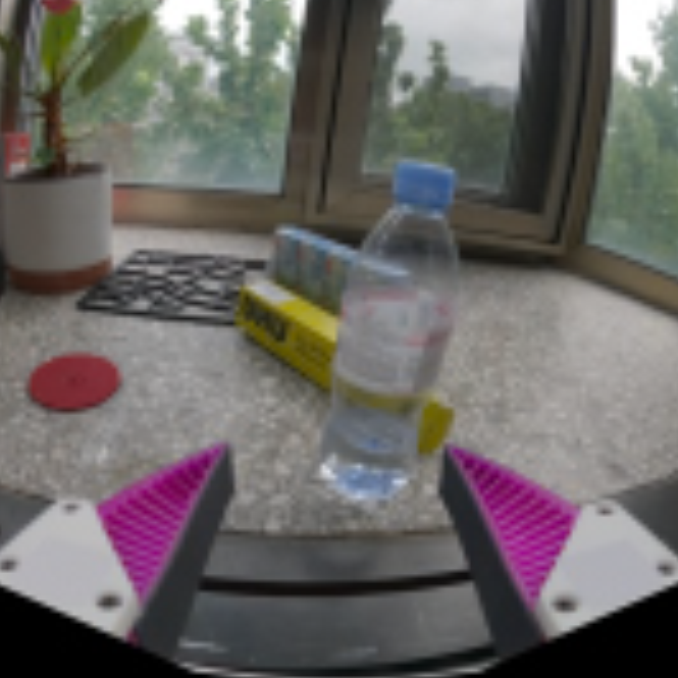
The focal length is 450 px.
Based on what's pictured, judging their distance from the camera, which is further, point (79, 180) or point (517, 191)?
point (517, 191)

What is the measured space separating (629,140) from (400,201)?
0.947 m

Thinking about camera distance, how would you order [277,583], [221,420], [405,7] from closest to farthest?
1. [277,583]
2. [221,420]
3. [405,7]

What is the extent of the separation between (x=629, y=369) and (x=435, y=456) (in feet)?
1.191

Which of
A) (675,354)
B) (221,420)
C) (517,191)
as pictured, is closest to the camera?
(221,420)

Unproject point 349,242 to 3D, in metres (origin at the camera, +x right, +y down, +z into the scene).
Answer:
(0.021, -0.197, 0.899)

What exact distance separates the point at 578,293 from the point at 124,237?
0.898 m

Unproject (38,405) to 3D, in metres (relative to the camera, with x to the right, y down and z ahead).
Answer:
(-0.251, 0.064, 0.309)

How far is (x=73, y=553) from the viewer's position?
0.258ft

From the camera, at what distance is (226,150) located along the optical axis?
84.0 centimetres

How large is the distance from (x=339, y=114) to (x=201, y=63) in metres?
0.317

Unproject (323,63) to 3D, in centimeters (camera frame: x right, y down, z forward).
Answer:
(-2.8, -49.2, 69.4)

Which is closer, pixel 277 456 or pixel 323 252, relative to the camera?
pixel 277 456

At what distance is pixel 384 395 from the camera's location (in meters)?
0.249

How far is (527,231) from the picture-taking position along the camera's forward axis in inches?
35.20

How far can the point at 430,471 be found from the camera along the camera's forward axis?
0.328m

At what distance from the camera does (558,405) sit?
428 millimetres

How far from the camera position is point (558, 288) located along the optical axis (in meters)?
0.815

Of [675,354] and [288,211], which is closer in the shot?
[675,354]

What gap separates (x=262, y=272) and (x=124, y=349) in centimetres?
29.5

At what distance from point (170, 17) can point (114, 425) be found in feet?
2.668

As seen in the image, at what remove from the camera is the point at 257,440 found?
334mm

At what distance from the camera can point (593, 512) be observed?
99 millimetres
